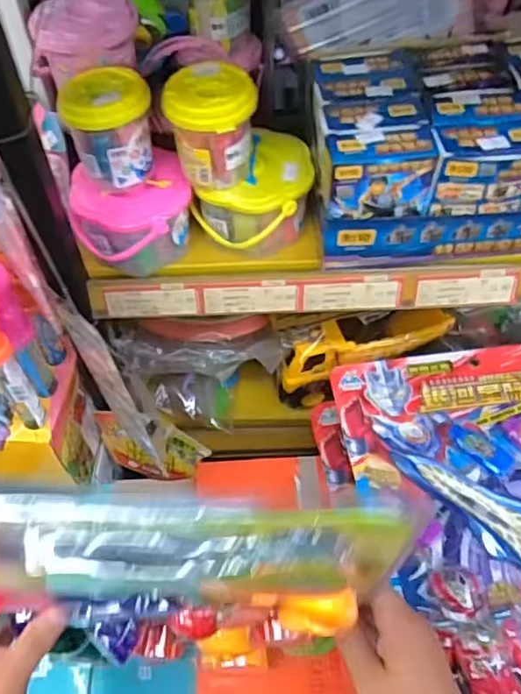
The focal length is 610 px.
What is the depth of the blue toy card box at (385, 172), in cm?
48.8
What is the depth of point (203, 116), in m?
0.460
